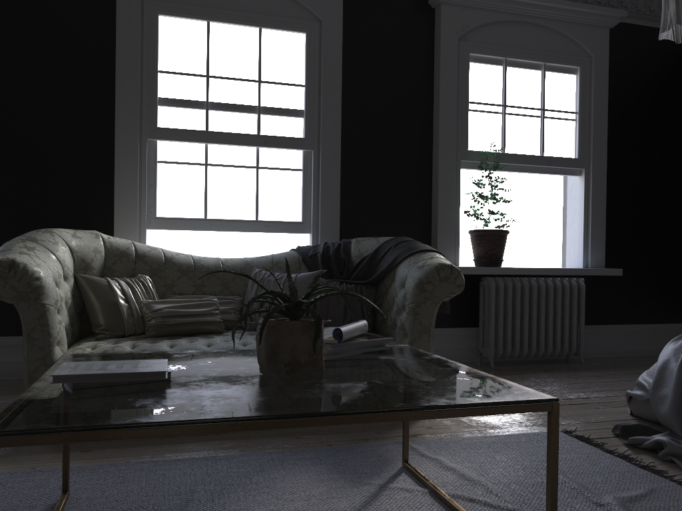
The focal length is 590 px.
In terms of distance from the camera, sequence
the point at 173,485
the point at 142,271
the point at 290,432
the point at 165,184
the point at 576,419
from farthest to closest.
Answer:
the point at 165,184 → the point at 142,271 → the point at 576,419 → the point at 290,432 → the point at 173,485

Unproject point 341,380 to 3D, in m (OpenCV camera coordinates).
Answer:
(0.00, 0.36, 1.86)

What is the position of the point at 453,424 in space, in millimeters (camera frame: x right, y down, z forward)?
(654, 918, 3439)

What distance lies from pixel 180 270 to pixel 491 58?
3535mm

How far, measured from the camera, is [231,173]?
16.3 feet

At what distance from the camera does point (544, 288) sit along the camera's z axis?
5437mm

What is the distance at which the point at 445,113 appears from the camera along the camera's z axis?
5406 millimetres

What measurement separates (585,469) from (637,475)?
215 millimetres

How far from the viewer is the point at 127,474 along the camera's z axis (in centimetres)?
255

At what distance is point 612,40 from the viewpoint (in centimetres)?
607

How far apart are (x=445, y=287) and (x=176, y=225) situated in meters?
2.34

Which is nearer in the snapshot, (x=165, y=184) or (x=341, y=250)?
(x=341, y=250)

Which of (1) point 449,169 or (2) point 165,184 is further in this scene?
(1) point 449,169

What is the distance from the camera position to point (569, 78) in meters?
5.84

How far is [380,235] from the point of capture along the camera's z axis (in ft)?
17.7

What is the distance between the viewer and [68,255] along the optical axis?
3.70m

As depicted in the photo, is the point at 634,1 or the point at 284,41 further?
the point at 634,1

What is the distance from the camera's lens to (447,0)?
5366mm

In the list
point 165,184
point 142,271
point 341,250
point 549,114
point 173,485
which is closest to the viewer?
point 173,485

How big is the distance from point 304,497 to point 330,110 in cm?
358

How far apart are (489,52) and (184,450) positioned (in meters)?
4.50

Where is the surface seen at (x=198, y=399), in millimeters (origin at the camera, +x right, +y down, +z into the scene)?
(-383, 355, 1584)

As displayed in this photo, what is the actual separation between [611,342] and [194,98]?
4.71 m
